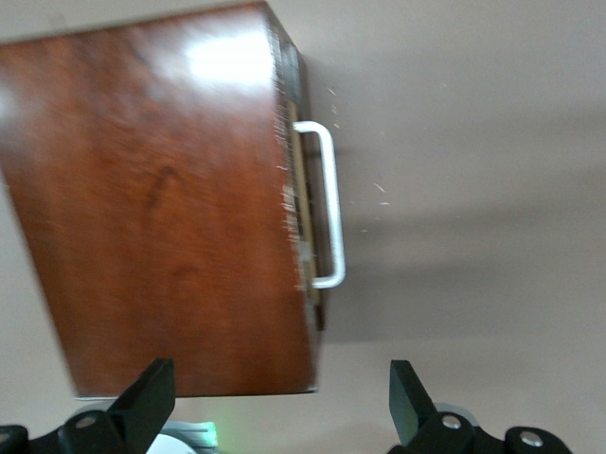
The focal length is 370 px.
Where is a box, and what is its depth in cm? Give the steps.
Location: (161, 218)
Edge pixels: (145, 19), (204, 395)
Span in pixels = √((204 - 145)² + (395 - 19)²) = 381 px
Actual span ≈ 34.0 cm
Depth = focal length · actual span / span in pixels = 370 · 34.0 / 381 = 33.0 cm
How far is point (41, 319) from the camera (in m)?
0.619
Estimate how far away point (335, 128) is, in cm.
48.6
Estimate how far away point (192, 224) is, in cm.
32.0
